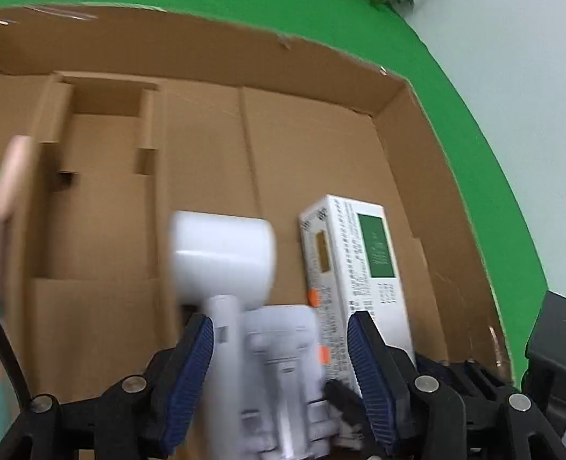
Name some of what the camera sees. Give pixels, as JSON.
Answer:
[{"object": "white plastic holder", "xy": [285, 377]}, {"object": "white hair dryer", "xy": [226, 270]}, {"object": "cardboard box", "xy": [193, 39]}, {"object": "cardboard divider insert", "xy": [97, 195]}]

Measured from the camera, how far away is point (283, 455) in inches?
7.10

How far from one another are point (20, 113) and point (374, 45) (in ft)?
2.077

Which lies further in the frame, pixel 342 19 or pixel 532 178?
pixel 342 19

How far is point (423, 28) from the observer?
690 mm

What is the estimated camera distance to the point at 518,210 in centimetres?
53.3

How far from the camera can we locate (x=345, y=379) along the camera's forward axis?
0.657 ft

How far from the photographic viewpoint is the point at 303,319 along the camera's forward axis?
21.8 cm

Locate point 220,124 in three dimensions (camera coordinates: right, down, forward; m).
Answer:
(-0.055, -0.094, 0.279)

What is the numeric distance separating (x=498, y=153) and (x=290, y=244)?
0.557 m

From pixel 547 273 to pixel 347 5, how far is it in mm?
732

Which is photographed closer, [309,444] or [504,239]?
[309,444]

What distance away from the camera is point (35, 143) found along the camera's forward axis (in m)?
0.158

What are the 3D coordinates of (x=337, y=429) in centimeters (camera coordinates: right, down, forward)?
(3.8, 13.8, 19.6)

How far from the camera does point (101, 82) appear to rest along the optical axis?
207 mm

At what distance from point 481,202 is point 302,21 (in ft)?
1.475

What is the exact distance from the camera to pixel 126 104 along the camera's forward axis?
23.4 centimetres

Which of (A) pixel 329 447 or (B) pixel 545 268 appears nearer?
(A) pixel 329 447
